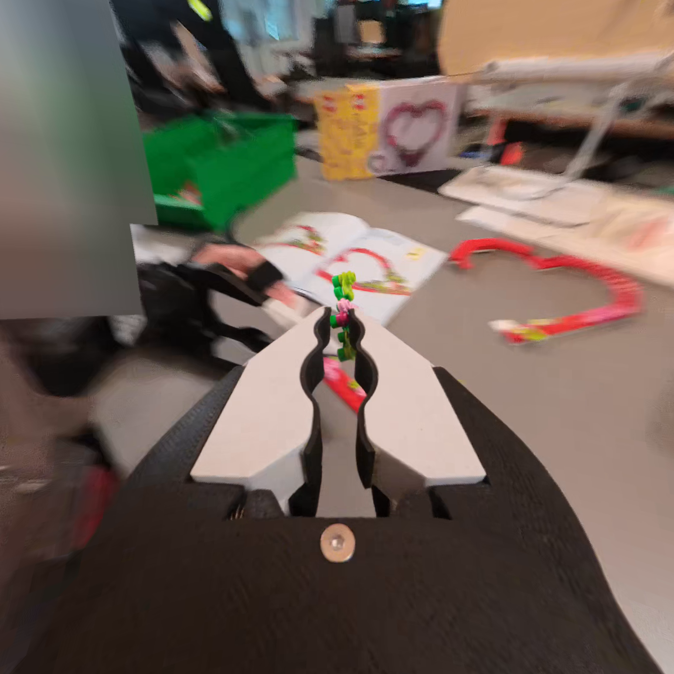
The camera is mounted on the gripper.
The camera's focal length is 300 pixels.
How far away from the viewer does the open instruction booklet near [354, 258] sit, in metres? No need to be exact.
0.39 metres.
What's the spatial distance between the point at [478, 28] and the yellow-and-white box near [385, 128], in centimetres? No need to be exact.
Approximately 18 centimetres.
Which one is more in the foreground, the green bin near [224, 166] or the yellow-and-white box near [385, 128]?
That's the green bin.
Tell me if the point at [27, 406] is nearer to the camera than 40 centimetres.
yep
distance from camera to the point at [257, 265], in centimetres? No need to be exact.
It's roughly 23 centimetres from the lens.
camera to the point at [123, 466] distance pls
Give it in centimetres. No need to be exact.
Its depth is about 23 centimetres.
